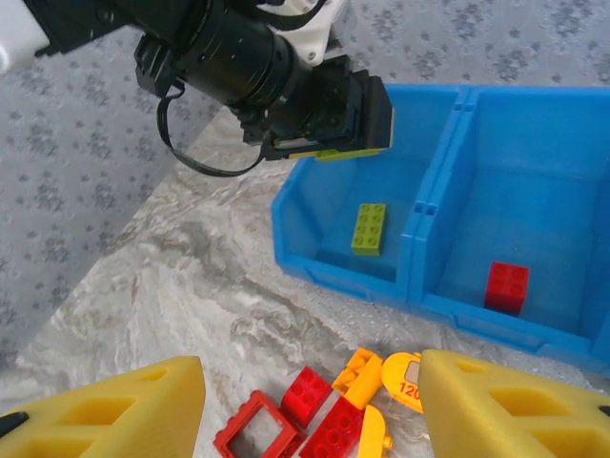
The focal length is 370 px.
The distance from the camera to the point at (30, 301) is 58.4 cm.
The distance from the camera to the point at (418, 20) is 52.0 cm.
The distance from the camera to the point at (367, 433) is 31.2 cm.
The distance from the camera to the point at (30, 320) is 59.0 cm.
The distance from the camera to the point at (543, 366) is 32.7 cm.
